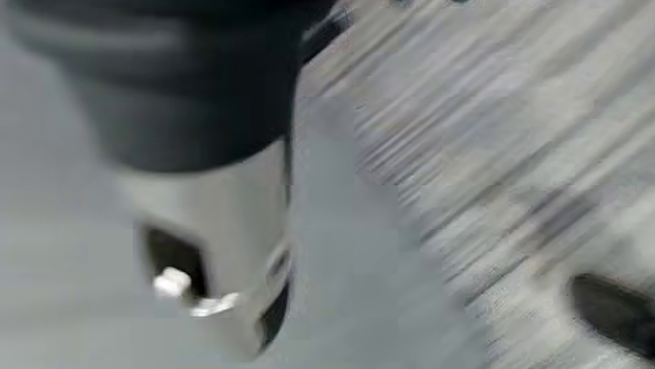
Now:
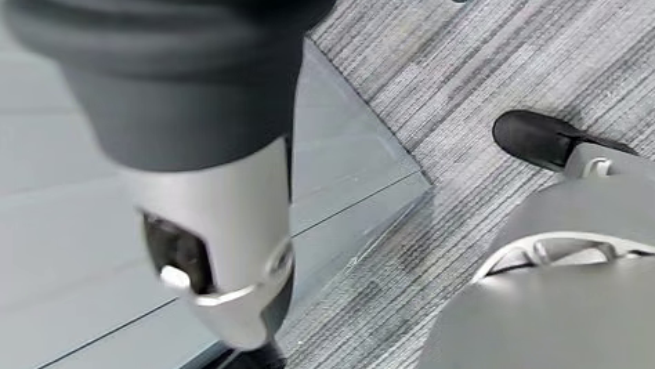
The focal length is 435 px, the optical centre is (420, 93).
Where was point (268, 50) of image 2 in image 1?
on the gripper
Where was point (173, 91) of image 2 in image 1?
on the gripper
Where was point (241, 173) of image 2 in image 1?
on the gripper
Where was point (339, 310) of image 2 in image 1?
out of view
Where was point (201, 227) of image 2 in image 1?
on the gripper
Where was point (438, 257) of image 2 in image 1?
out of view
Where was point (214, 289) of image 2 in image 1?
on the gripper
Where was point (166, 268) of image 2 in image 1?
on the gripper
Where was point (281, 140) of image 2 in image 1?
on the gripper
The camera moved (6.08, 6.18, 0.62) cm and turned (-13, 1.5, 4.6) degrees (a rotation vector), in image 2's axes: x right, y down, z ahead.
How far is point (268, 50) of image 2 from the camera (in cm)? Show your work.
Match in image 1: it moves with the camera, so can't triangulate
Depth by eye ≈ 5.8 cm
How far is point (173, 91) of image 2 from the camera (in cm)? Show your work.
Match in image 1: it moves with the camera, so can't triangulate
Depth by eye ≈ 5.4 cm
